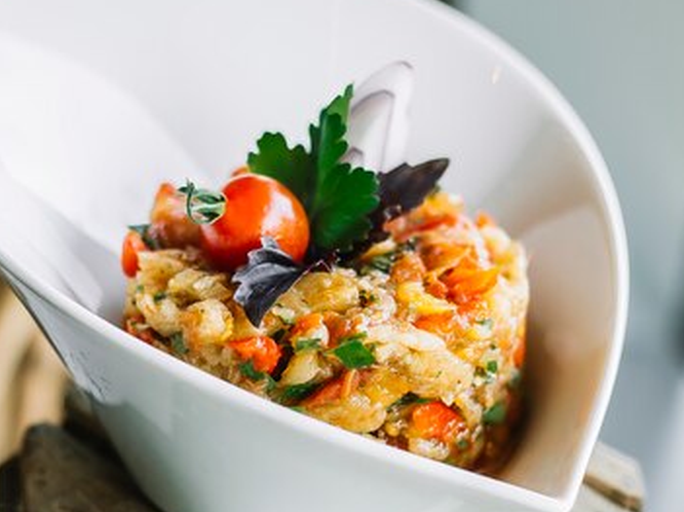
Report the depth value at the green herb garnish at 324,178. Roughly 514 mm.
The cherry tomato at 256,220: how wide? Looks like 26 mm.
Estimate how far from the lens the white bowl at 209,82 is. About 592 mm from the camera.
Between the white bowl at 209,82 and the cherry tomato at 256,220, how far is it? I get 104 mm.
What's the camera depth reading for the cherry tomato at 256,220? Depth: 502 mm.
